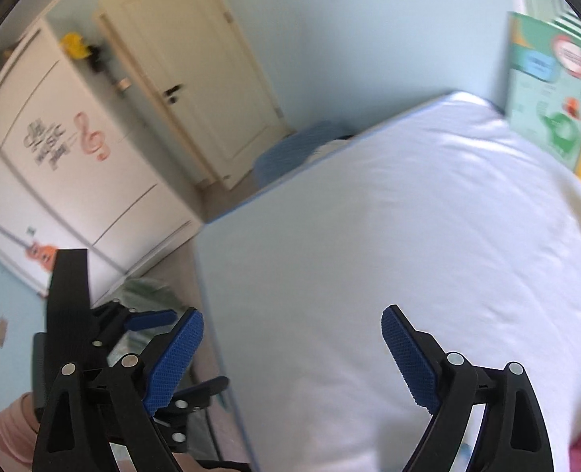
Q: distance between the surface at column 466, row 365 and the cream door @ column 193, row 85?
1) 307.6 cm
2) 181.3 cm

2)

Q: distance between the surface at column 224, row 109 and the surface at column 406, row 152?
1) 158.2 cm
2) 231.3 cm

1)

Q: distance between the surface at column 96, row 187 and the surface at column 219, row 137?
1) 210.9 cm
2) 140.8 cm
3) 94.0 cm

3)

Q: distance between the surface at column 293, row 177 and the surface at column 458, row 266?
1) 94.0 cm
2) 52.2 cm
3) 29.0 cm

3)

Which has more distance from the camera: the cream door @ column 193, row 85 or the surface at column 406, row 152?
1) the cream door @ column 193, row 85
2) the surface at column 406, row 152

1)

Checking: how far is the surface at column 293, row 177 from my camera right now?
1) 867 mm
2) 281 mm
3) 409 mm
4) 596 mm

3)

